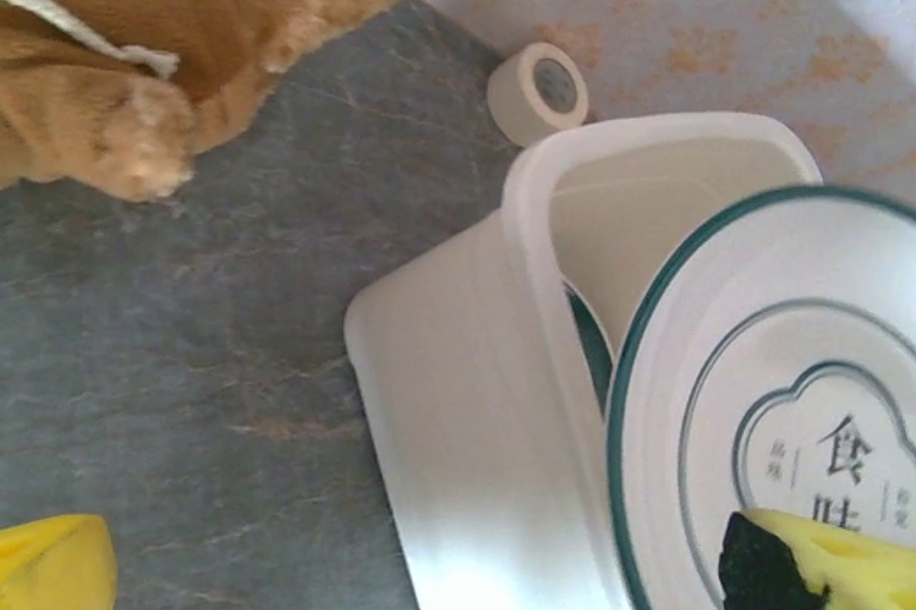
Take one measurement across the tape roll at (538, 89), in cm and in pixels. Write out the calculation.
Real span ≈ 7.2 cm
Edges: (490, 111), (579, 74)
Span in pixels = √((579 - 490)² + (111 - 74)²) = 96 px
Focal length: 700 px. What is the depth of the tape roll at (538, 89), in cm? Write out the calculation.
Depth = focal length · real span / span in pixels = 700 · 7.2 / 96 = 52.5 cm
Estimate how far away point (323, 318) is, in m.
0.388
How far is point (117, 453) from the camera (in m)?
0.315
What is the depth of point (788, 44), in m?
0.467
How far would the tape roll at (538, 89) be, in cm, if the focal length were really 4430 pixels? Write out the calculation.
Depth = focal length · real span / span in pixels = 4430 · 7.2 / 96 = 332.2 cm
